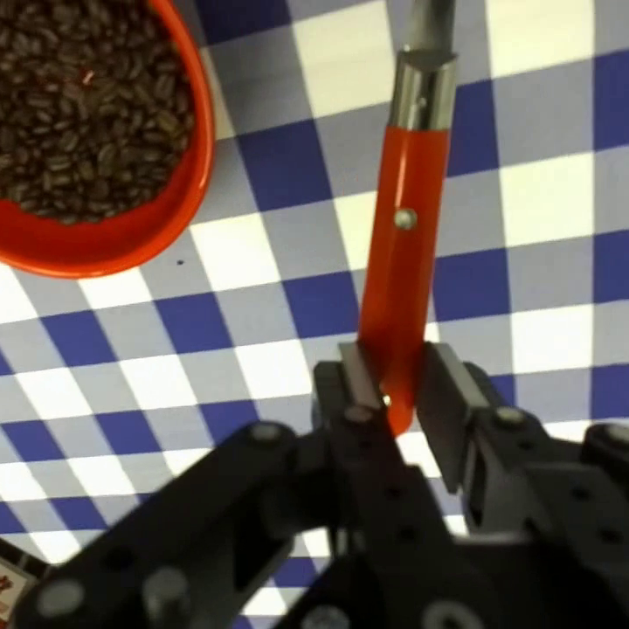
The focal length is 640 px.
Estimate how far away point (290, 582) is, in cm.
54.6
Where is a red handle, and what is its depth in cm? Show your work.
Pixel: (416, 149)
Edges: (367, 275), (430, 283)
Size in the image = sqrt((430 - 367)^2 + (283 - 275)^2) = 64 px
Actual size ≈ 1.5 cm
Distance = focal length * actual size / size in the image = 640 * 1.5 / 64 = 15.0 cm
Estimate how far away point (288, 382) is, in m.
0.41
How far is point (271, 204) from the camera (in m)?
0.34
